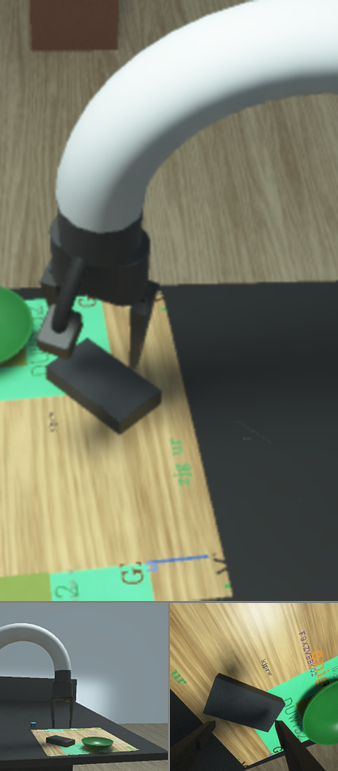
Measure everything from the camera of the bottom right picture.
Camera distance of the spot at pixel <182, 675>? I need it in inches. 6.1in
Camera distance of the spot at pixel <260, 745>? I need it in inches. 8.5in
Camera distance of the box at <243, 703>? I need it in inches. 6.1in
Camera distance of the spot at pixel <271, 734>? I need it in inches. 8.1in
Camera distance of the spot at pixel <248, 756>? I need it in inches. 8.9in
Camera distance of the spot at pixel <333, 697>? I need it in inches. 7.0in
